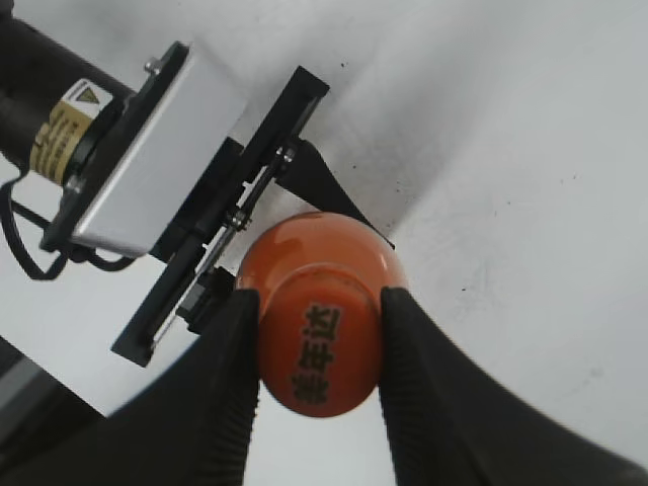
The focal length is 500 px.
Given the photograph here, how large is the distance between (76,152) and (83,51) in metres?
0.180

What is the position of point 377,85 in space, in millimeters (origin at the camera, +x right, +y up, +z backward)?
(35, 96, -342)

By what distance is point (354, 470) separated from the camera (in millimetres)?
355

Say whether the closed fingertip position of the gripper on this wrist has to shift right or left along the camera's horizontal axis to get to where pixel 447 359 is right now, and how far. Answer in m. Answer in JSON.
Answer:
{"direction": "right", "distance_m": 0.022}

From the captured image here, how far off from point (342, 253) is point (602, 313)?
0.286 m

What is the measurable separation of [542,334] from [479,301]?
4.9 cm

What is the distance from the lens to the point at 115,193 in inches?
5.68

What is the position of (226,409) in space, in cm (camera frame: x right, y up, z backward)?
(-1.6, -3.0, -8.0)

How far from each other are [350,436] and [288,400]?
27.4 cm

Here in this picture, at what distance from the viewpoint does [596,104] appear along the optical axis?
1.117 ft

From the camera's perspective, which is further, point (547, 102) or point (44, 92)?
point (547, 102)

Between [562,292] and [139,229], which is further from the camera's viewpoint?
[562,292]

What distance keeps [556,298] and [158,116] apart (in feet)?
0.993

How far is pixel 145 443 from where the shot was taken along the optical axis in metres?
0.064

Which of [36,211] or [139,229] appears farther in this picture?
[36,211]

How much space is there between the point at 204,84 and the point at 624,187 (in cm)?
31.0

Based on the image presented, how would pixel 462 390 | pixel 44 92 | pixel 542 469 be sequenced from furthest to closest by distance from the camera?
pixel 44 92 → pixel 462 390 → pixel 542 469

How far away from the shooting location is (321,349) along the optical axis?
10.4 centimetres

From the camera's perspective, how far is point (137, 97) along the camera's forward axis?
153 mm

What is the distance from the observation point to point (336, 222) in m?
0.156

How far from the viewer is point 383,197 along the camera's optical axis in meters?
0.346

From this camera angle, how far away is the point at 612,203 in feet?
1.129

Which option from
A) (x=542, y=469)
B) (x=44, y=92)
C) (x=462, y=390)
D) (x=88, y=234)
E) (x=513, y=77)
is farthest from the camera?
(x=513, y=77)

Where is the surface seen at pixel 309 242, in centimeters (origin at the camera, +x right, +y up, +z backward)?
(-0.5, -0.5, -14.5)

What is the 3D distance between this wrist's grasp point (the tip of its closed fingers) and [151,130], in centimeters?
7.6

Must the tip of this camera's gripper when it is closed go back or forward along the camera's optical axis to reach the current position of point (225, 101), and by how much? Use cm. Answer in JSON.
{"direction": "forward", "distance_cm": 3.1}

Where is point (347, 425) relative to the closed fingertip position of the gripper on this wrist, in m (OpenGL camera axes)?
(0.016, -0.117, -0.232)
